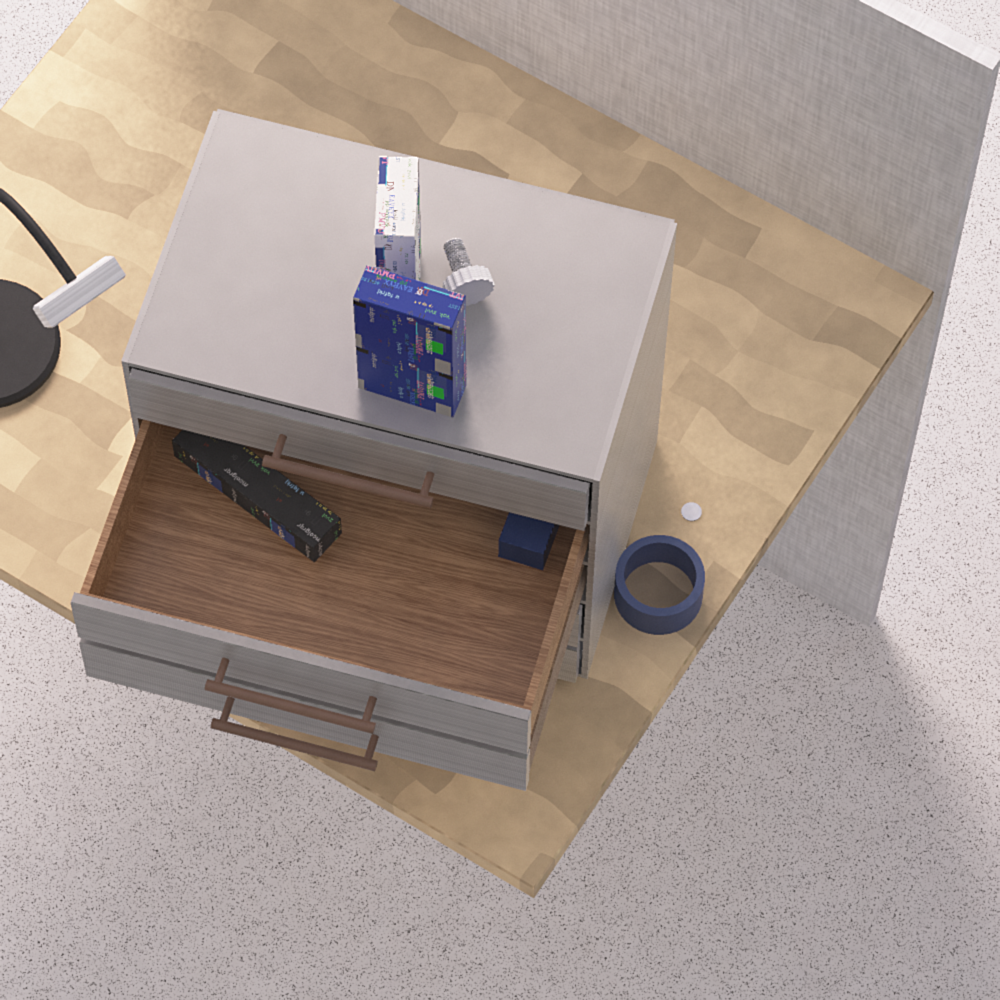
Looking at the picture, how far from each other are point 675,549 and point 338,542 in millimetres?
436

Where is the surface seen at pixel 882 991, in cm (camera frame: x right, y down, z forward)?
(47.9, 61.6, 473.9)

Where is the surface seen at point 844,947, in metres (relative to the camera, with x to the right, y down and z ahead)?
(0.434, 0.564, 4.764)

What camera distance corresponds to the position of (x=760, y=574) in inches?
196.65

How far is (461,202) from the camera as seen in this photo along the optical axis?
3.69m

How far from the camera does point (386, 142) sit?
4.26 meters

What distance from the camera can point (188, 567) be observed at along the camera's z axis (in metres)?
3.71

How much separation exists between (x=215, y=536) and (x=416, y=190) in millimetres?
448

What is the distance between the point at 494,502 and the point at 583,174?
72.1cm

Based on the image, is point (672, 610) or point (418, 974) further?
point (418, 974)

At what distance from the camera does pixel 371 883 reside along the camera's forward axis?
188.95 inches

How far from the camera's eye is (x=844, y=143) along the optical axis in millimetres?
4034

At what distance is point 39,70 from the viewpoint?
4.30 meters

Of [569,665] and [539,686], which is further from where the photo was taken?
[569,665]

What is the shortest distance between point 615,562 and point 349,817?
3.283 ft

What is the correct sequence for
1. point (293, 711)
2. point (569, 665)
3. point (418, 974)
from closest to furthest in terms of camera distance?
1. point (293, 711)
2. point (569, 665)
3. point (418, 974)

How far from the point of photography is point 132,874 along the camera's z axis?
15.758ft
